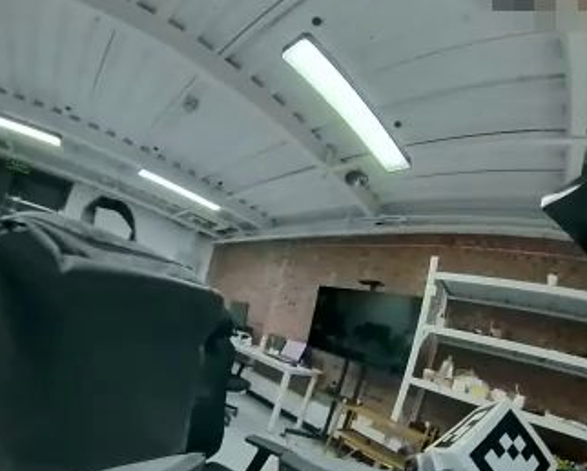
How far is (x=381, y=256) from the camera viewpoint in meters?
3.377

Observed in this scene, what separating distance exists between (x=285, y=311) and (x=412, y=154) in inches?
101.74

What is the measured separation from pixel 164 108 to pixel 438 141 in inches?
100.72

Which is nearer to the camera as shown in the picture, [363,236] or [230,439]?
[230,439]

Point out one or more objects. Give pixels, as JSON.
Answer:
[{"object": "backpack", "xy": [77, 375]}]

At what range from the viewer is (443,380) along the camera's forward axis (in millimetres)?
1893

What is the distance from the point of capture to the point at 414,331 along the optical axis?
2430mm

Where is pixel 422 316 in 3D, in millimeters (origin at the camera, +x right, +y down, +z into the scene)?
(1067, 607, 2156)

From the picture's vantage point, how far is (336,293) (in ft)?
10.239

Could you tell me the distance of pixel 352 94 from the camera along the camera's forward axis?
171.8cm

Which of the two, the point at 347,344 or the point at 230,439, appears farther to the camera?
the point at 347,344

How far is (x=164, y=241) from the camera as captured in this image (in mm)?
4929

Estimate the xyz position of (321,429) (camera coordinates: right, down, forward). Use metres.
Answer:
(0.398, 2.113, 2.599)

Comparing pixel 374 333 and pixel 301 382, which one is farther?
pixel 301 382

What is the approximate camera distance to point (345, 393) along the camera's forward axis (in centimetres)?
271.8

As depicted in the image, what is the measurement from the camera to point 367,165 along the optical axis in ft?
9.789

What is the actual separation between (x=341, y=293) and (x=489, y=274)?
1520 mm

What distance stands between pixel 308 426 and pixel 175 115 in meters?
3.855
